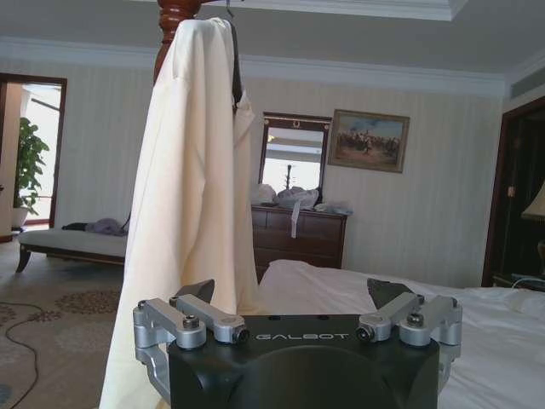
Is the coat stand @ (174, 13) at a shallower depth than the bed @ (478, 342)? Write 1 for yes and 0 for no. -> 1
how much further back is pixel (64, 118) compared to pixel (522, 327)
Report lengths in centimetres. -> by 281 cm
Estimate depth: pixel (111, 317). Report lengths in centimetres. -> Around 239 cm.
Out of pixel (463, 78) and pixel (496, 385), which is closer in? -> Pixel (496, 385) is nearer.
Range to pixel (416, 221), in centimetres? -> It's roughly 367 cm from the lens.
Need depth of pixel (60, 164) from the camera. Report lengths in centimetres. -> The depth is 397 cm.
